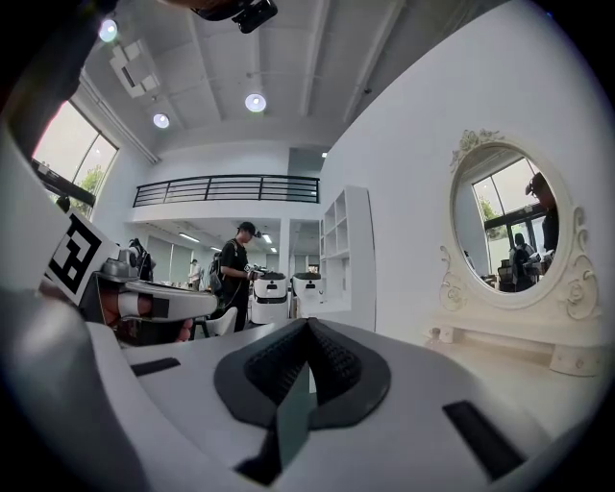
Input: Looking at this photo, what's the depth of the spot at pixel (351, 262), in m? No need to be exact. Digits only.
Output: 1.2
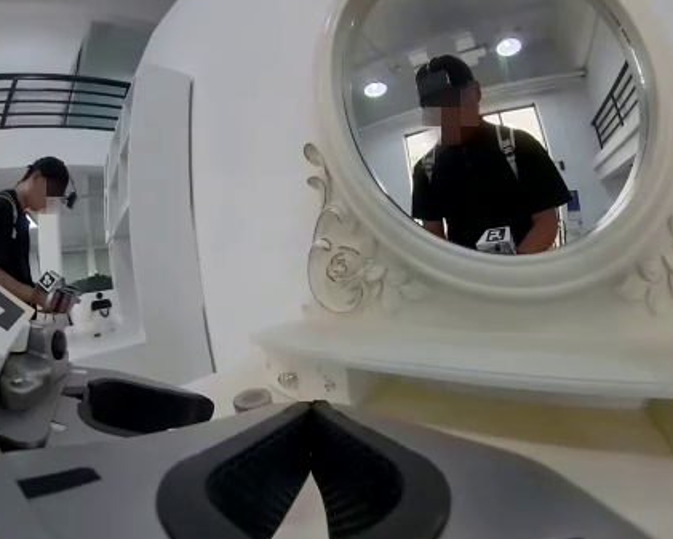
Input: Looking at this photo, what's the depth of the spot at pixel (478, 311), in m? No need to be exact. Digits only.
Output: 0.3
